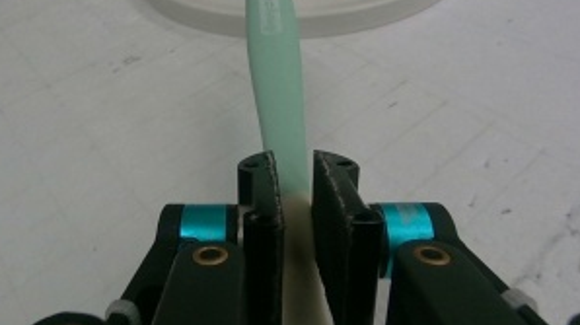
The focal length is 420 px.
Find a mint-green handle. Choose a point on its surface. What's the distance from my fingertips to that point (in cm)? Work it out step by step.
Where the fingertips would meet: at (284, 197), depth ≈ 11.2 cm
Mint-green handle: at (273, 32), depth ≈ 15.1 cm
Forward = object depth − fingertip depth = 15.1 − 11.2 = 3.9 cm
Right of the fingertips ≈ -0.1 cm
Down from the fingertips ≈ -5.7 cm
Straight-line distance = √(forward² + right² + down²) = √(3.9² + (-0.1)² + (-5.7)²) = 6.9 cm
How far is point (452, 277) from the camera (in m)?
0.063
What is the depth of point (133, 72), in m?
0.206
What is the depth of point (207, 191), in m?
0.153
